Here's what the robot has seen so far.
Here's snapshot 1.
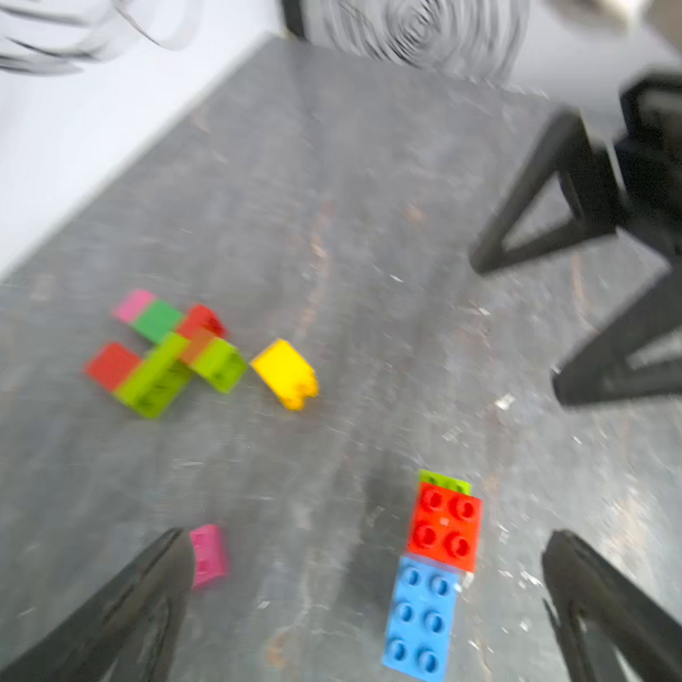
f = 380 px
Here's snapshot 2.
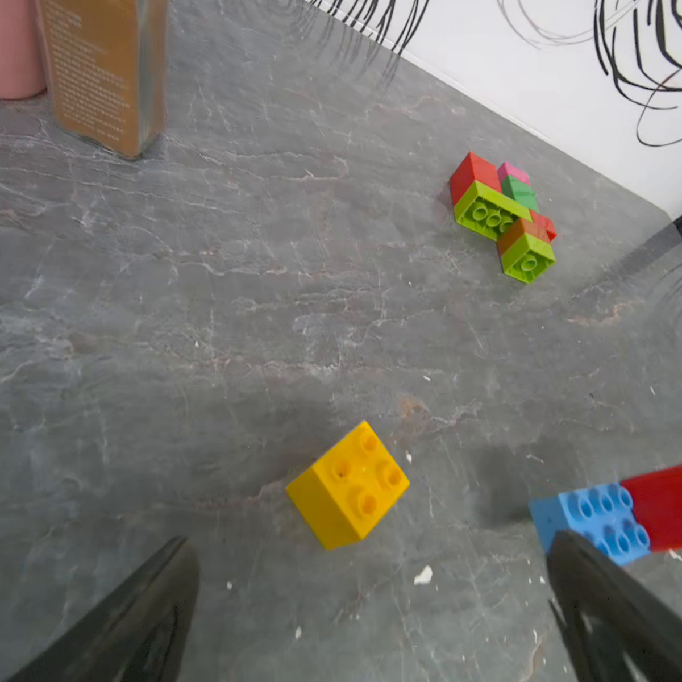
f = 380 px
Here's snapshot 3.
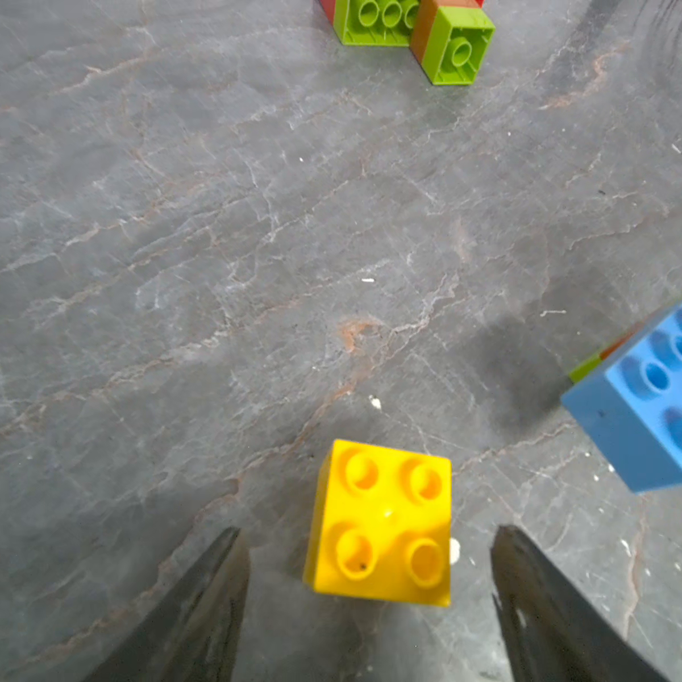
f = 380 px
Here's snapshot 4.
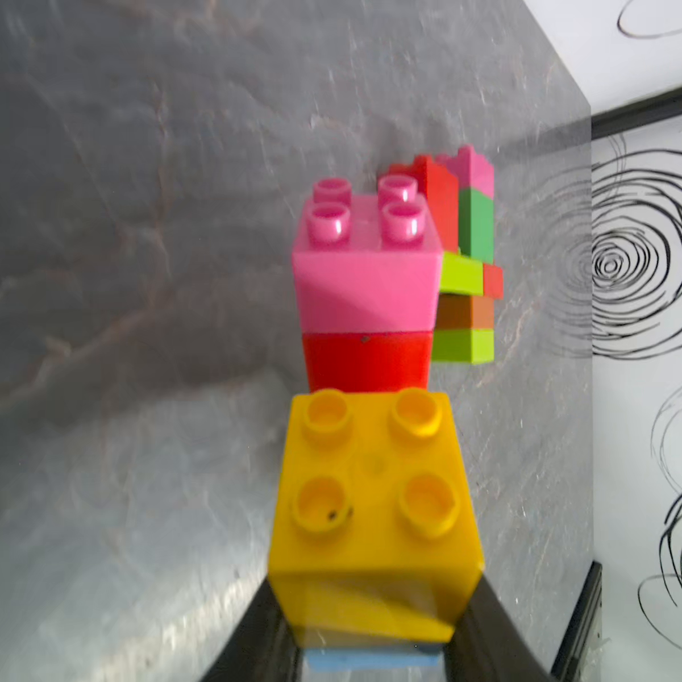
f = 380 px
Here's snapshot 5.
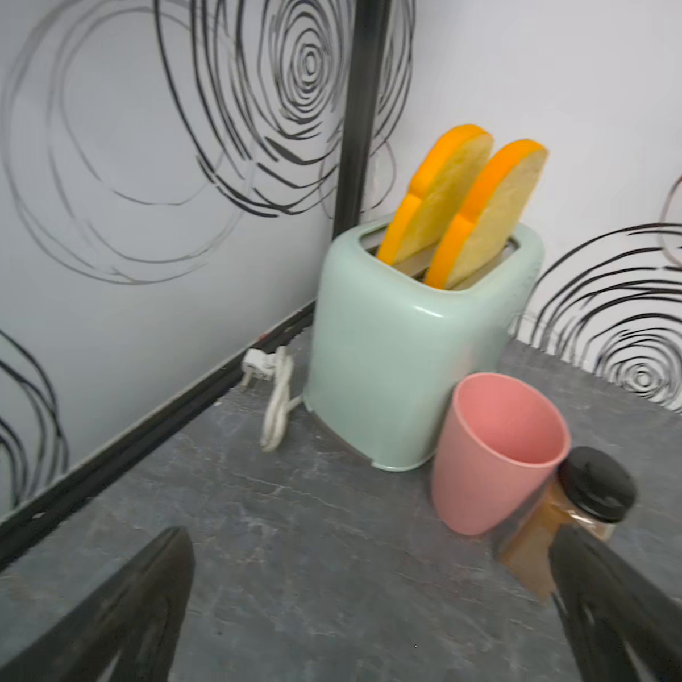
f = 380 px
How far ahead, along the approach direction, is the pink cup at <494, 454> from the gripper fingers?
114 mm

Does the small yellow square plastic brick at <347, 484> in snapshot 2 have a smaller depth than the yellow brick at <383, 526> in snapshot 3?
no

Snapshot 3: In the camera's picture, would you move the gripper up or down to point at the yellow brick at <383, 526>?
up

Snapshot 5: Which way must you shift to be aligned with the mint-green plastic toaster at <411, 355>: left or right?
right

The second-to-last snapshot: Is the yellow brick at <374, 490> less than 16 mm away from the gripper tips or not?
no

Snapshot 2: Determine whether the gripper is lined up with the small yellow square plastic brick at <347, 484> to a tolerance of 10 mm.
no

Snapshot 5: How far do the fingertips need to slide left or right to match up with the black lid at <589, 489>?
right 128 mm

